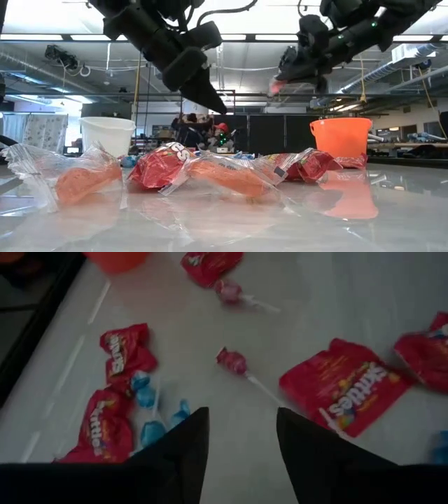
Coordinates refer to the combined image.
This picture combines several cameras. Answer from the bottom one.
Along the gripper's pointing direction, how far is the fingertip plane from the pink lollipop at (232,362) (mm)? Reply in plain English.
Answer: To be level with the pink lollipop at (232,362), the gripper must still advance 117 millimeters.
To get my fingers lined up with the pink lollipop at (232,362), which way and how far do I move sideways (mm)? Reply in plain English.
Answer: For the fingers to line up with the pink lollipop at (232,362), the hand should shift 4 millimeters left.
